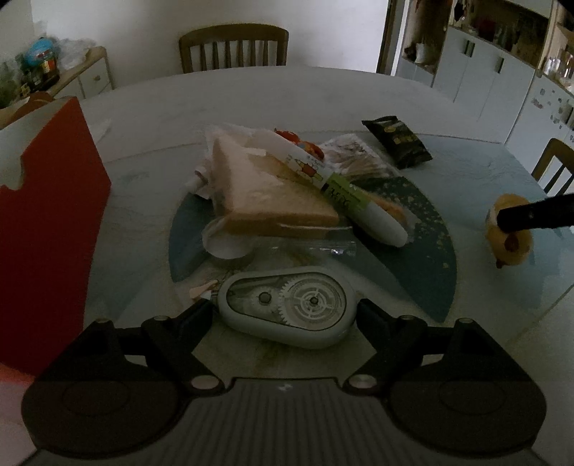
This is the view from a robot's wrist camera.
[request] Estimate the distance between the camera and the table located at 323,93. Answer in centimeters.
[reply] 39.3 centimetres, roughly.
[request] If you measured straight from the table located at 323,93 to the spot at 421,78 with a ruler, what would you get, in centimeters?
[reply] The distance is about 257.8 centimetres.
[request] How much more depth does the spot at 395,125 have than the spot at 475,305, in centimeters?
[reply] Roughly 10.8 centimetres.
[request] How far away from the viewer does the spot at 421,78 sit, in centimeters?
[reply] Around 210.8 centimetres.
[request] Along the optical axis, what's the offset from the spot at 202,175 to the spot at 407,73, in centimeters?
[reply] 206.2 centimetres behind.
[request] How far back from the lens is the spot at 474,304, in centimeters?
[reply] Close to 17.2 centimetres.
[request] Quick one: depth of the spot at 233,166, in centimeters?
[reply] It's 19.0 centimetres away.
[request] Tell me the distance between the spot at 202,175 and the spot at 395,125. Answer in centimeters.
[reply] That's roughly 22.6 centimetres.
